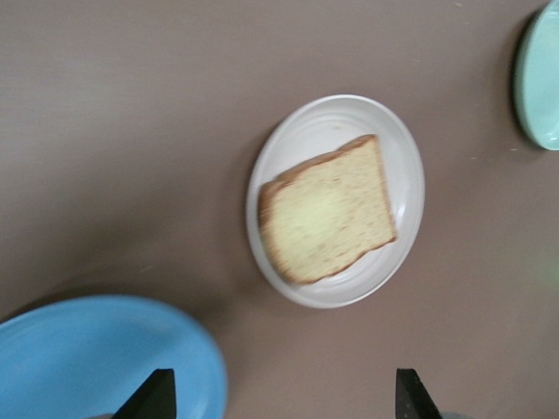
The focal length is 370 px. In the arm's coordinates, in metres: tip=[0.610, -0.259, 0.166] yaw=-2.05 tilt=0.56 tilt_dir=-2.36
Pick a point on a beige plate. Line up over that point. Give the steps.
Beige plate: at (317, 121)
Going straight down, the gripper lands at: (189, 266)
Offset right in the image ≈ 0.127 m
Offset up in the image ≈ 0.116 m
Image right, in the arm's axes = (cos(yaw), sin(yaw)) = (cos(-2.05), sin(-2.05)) = (-0.461, -0.887)
Image up, in the arm's axes = (-sin(yaw), cos(yaw)) = (0.887, -0.461)
Move = offset right × image right + offset up × image up = 0.127 × (-0.461, -0.887) + 0.116 × (0.887, -0.461) = (0.044, -0.166) m
New position = tip + move = (0.610, -0.259) + (0.044, -0.166) = (0.654, -0.425) m
Distance to move = √(0.044² + (-0.166)²) = 0.172 m
Lined up already (within 0.02 m)? 0.172 ≥ 0.02, so no
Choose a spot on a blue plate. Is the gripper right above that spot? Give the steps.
Blue plate: at (85, 366)
Going straight down, the gripper lands at: (189, 266)
Offset right in the image ≈ -0.085 m
Offset up in the image ≈ -0.060 m
Image right, in the arm's axes = (cos(yaw), sin(yaw)) = (cos(-2.05), sin(-2.05)) = (-0.461, -0.887)
Image up, in the arm's axes = (-sin(yaw), cos(yaw)) = (0.887, -0.461)
Move = offset right × image right + offset up × image up = -0.085 × (-0.461, -0.887) + (-0.060) × (0.887, -0.461) = (-0.014, 0.103) m
New position = tip + move = (0.610, -0.259) + (-0.014, 0.103) = (0.596, -0.156) m
Distance to move = √((-0.014)² + 0.103²) = 0.104 m
Lined up (within 0.02 m)? 0.104 ≥ 0.02, so no
